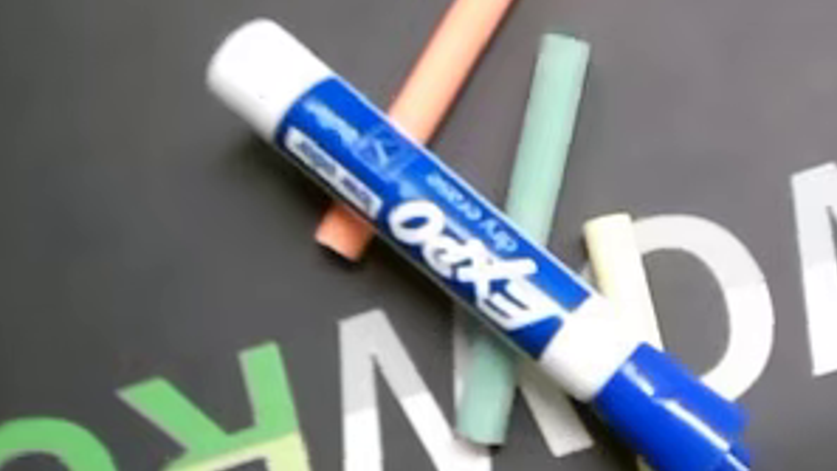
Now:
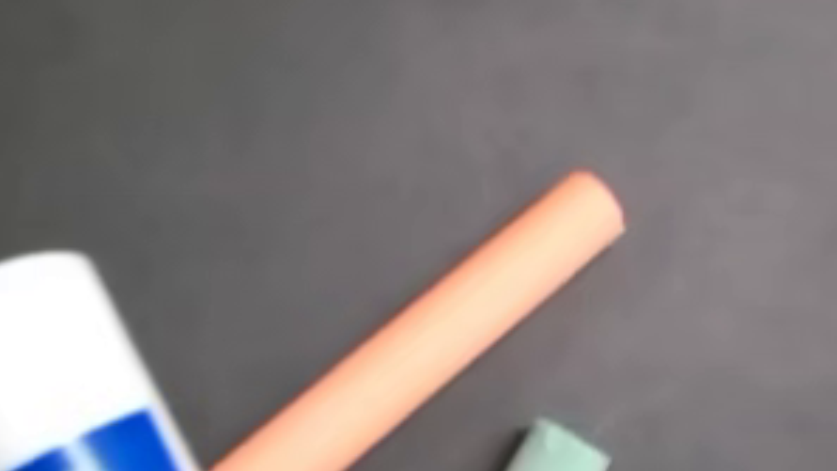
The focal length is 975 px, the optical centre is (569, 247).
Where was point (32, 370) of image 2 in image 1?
[275, 64]
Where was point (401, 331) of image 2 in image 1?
[450, 14]
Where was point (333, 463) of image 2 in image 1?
[441, 93]
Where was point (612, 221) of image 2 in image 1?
out of view
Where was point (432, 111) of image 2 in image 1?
out of view
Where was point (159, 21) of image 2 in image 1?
out of view
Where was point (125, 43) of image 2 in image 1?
out of view
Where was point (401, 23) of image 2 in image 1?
out of view
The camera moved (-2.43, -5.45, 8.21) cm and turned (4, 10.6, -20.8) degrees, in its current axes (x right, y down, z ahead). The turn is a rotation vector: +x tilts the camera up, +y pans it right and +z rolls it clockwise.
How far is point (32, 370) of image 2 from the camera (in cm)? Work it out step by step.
In image 1: (275, 64)
Lens distortion: small
Corrected for the turn = (275, 64) rotated by (-4, -10.6, 20.8) degrees = (154, -8)
Shift in y = -8 - 370 = -378 px
Pixels from centre = -8 - 247 = -255 px
Depth = (focal length · move down - pixels from centre · move ahead) / shift = (975 · (-5.45) - (-255) · 8.21) / (-378) = (-5313.75 - (-2093.55)) / (-378) = -3220.2 / (-378) = 8.5 cm
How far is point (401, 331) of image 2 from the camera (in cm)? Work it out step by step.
In image 1: (450, 14)
Lens distortion: small
Corrected for the turn = (450, 14) rotated by (-4, -10.6, 20.8) degrees = (350, 17)
Shift in y = 17 - 331 = -314 px
Pixels from centre = 17 - 247 = -230 px
Depth = (focal length · move down - pixels from centre · move ahead) / shift = (975 · (-5.45) - (-230) · 8.21) / (-314) = (-5313.75 - (-1888.3)) / (-314) = -3425.45 / (-314) = 10.9 cm
